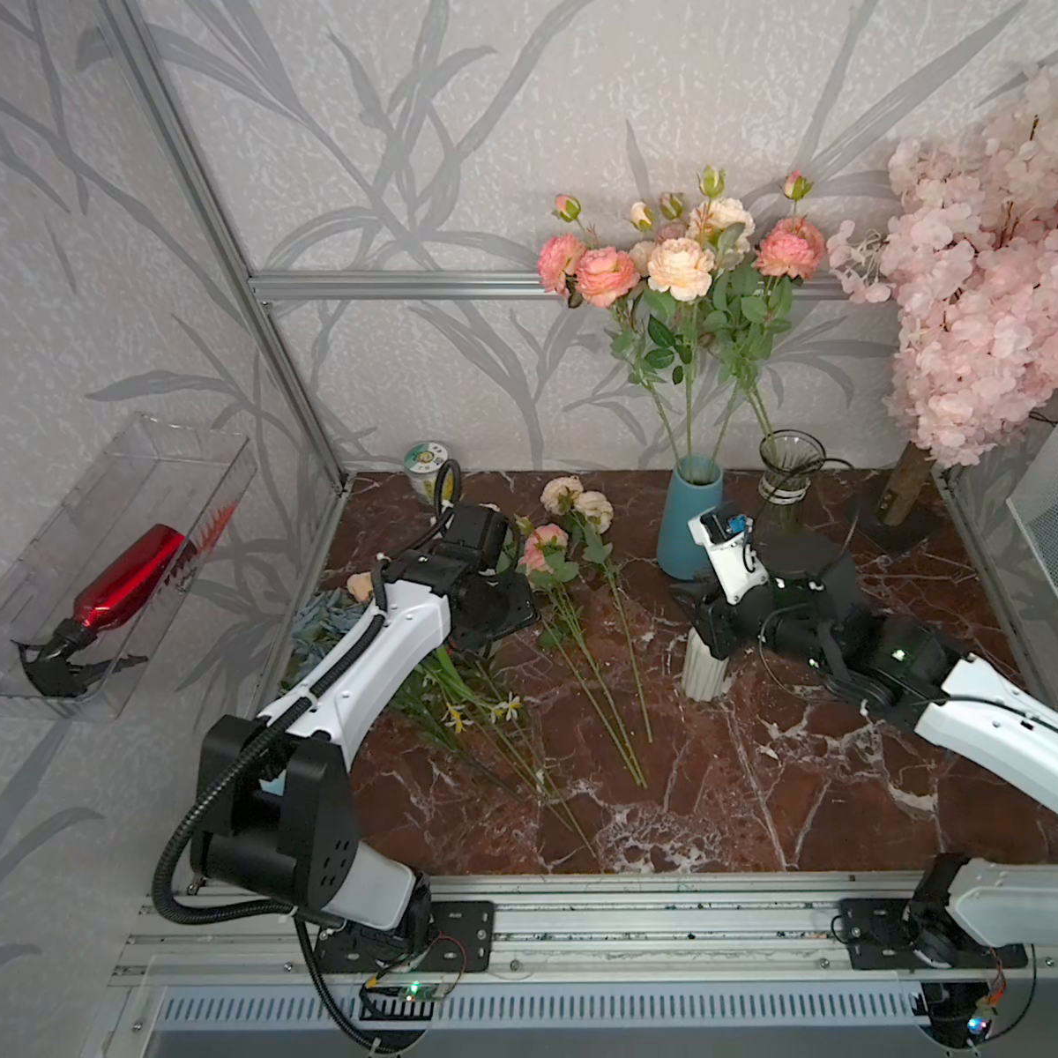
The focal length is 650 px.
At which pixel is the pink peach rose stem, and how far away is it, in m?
(572, 264), 0.800 m
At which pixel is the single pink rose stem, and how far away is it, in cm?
(791, 250), 78.8 cm
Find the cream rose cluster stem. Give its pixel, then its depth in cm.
(689, 271), 71.6 cm
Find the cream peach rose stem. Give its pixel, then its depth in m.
(749, 330), 0.857 m
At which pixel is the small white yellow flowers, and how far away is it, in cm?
(451, 719), 85.4 cm
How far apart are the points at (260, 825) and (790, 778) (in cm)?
65.5
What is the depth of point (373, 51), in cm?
76.0
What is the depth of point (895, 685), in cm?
49.1
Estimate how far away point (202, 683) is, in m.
0.89
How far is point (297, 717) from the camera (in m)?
0.46
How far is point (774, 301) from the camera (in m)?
0.83
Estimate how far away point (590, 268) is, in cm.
77.4
